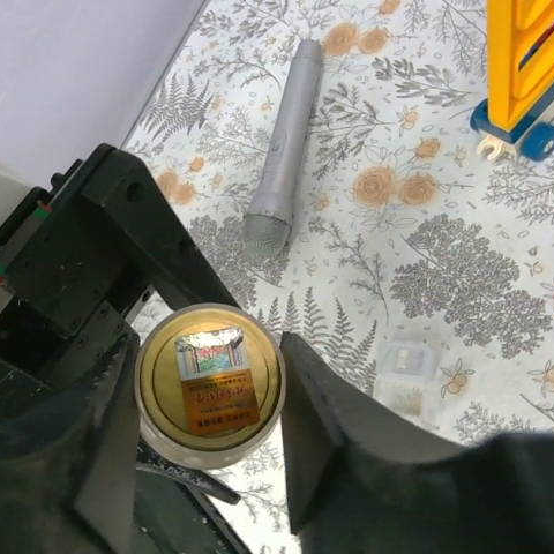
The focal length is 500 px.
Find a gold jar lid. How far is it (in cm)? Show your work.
Position in the image: (208, 364)
Edges: (210, 304), (210, 468)
Apparent span = 468 - 304 = 164 px
Real span ≈ 4.2 cm
Depth = focal length · real span / apparent span = 500 · 4.2 / 164 = 12.8 cm
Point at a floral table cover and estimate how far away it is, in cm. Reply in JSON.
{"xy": [517, 264], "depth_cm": 37.2}
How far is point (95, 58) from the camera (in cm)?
71.6
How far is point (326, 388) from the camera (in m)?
0.099
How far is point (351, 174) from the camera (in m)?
0.478
